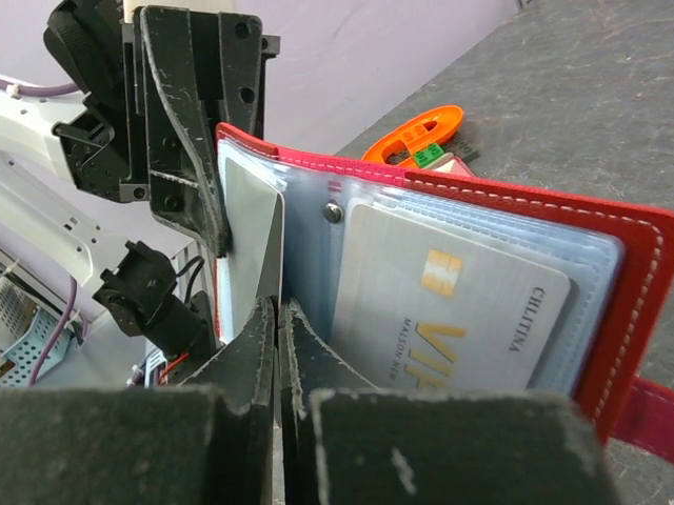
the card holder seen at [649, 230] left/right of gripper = right
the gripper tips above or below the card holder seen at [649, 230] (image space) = below
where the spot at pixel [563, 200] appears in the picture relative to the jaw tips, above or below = above
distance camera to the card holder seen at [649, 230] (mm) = 88
